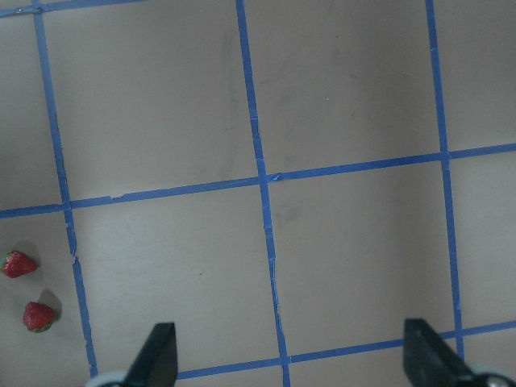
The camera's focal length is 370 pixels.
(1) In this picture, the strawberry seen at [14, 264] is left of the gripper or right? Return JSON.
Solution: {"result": "left"}
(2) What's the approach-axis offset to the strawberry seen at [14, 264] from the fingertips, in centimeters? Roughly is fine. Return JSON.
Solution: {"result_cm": 27}
